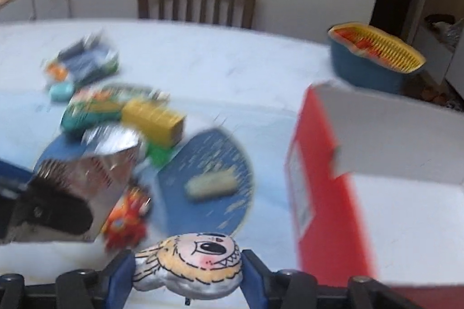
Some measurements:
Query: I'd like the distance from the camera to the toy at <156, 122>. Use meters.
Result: 0.373 m
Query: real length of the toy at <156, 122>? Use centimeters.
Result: 7.6 cm
